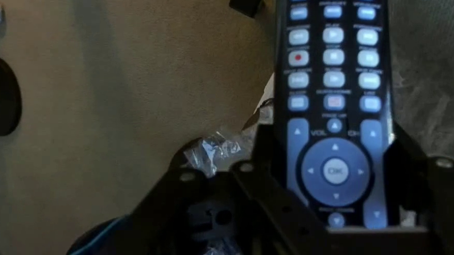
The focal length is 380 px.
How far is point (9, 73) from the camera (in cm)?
149.9
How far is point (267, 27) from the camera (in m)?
1.041
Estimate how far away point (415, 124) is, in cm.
41.5
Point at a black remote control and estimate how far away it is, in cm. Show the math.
Location: (333, 74)
Endpoints: (275, 92), (391, 92)
Size in the image = 391 - 275 = 116 px
Actual size: about 4.6 cm
Distance from the camera = focal length * actual size / size in the image = 380 * 4.6 / 116 = 15.1 cm
